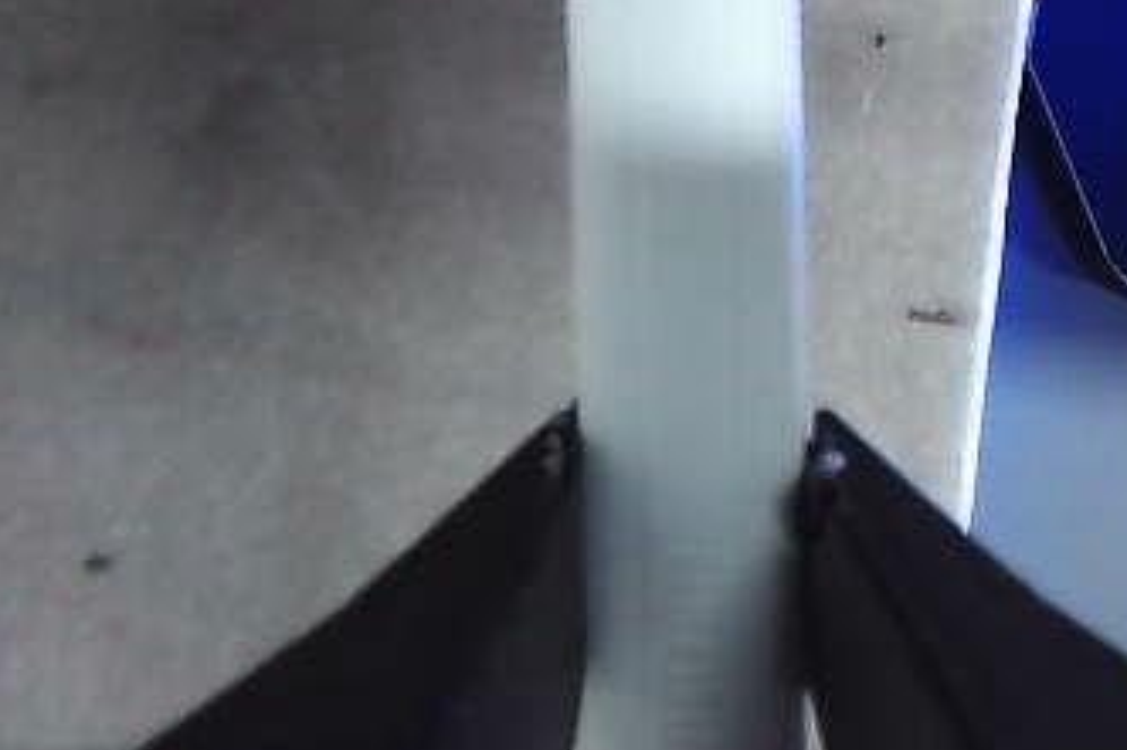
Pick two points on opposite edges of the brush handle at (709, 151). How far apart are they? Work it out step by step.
Real size ~ 1.7 cm
Edges: (572, 155), (803, 149)
Apparent size = sqrt((803 - 572)**2 + (155 - 149)**2) = 231 px
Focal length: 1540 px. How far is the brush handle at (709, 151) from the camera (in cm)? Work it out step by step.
Depth = focal length * real size / apparent size = 1540 * 1.7 / 231 = 11.3 cm
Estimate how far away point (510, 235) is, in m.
0.266
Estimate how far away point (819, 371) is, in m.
0.262
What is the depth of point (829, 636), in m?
0.113
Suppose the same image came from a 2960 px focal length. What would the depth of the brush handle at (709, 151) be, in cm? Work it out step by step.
Depth = focal length * real size / apparent size = 2960 * 1.7 / 231 = 21.8 cm
